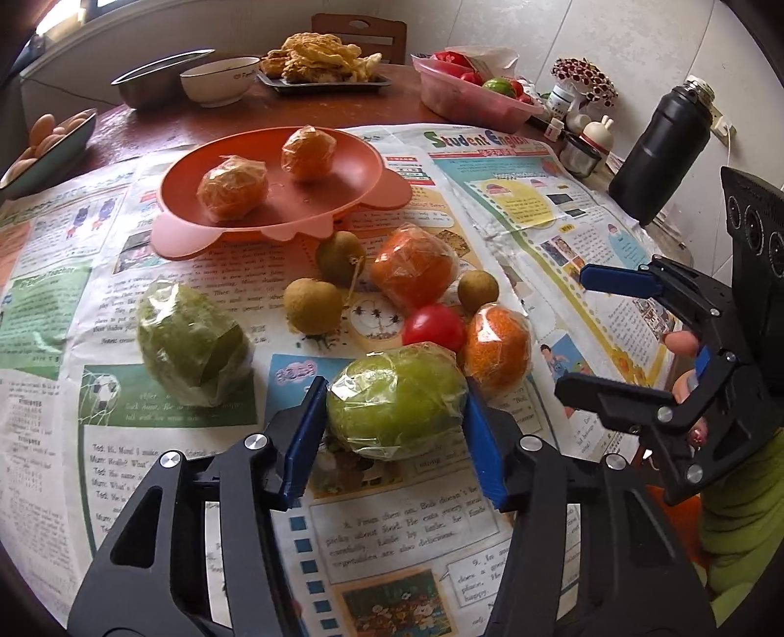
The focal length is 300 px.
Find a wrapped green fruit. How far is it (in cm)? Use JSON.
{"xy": [396, 400], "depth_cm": 9.4}
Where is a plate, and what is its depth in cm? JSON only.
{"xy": [275, 191], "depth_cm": 19.2}
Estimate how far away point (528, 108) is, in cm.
30.6
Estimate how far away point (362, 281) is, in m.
0.167
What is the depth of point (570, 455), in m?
0.132
